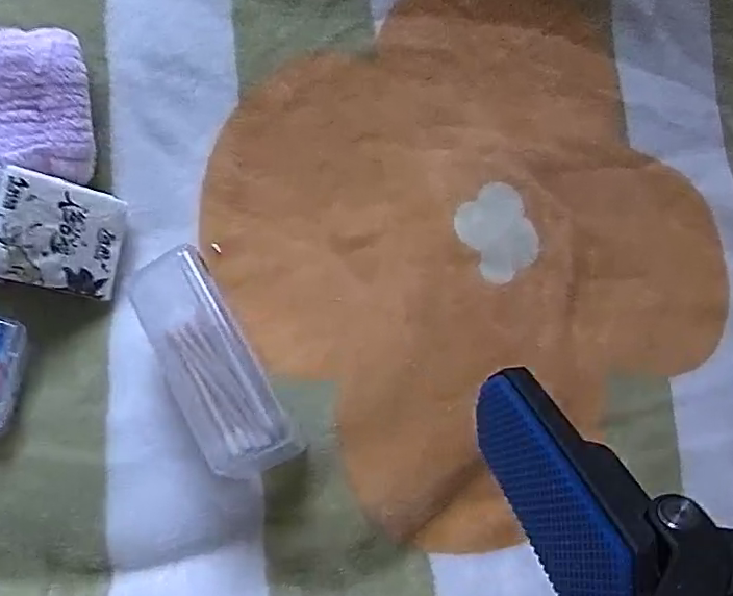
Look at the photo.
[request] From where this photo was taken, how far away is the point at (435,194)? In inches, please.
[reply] 10.6 inches
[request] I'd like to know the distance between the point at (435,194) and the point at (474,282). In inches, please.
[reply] 1.6 inches
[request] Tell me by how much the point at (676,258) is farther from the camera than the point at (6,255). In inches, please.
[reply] 2.8 inches
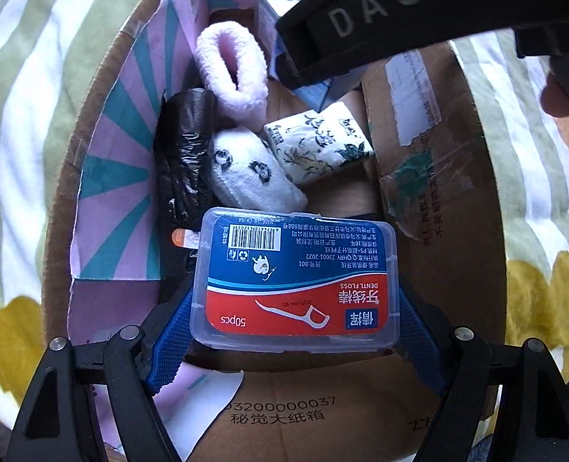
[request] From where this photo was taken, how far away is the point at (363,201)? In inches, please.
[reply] 8.1 inches
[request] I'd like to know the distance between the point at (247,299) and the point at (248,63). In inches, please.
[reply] 6.4 inches
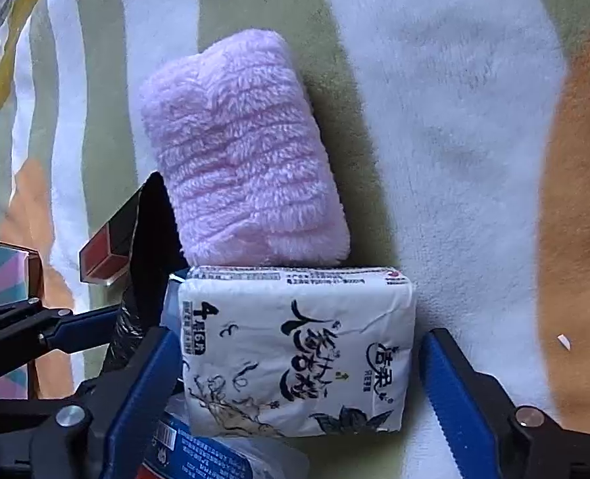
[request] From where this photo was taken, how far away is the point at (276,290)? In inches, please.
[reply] 3.9 inches
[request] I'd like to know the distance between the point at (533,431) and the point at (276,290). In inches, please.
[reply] 2.7 inches
